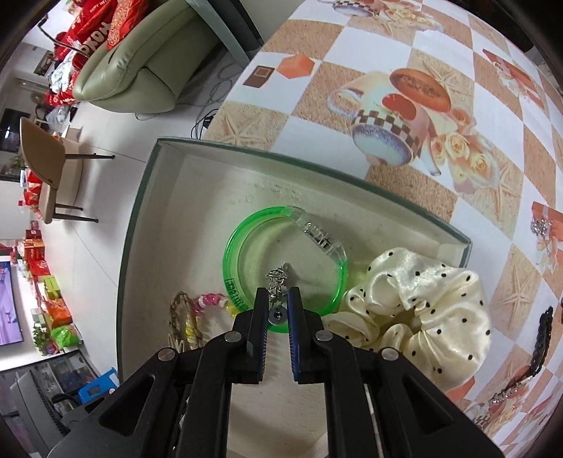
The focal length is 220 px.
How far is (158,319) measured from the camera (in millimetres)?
172

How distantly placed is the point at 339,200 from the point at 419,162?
2.52 inches

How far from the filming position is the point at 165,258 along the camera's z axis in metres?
0.17

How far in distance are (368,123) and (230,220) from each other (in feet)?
0.39

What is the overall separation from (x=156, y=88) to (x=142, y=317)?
79.1 cm

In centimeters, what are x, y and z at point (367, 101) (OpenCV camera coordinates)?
(6.6, -10.0, 12.3)

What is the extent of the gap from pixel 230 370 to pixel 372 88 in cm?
19.0

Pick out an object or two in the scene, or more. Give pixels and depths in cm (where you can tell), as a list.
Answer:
- cream polka-dot scrunchie (422, 303): 7.5 cm
- small silver charm (278, 282): 13.4 cm
- chair (46, 162)
- tray (148, 183): 13.9 cm
- green bangle (243, 254)
- checked orange-and-white cloth (405, 88): 11.2 cm

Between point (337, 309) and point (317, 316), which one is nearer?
point (317, 316)

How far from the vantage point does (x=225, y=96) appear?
795 mm

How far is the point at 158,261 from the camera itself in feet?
0.56

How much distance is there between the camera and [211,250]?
153 mm

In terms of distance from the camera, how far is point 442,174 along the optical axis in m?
0.11

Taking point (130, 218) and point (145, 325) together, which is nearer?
point (130, 218)

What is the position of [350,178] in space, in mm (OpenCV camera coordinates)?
(36, -30, 98)

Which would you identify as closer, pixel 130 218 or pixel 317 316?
pixel 317 316

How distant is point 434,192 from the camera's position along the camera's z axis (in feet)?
0.37

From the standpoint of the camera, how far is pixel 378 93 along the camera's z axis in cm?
11.9
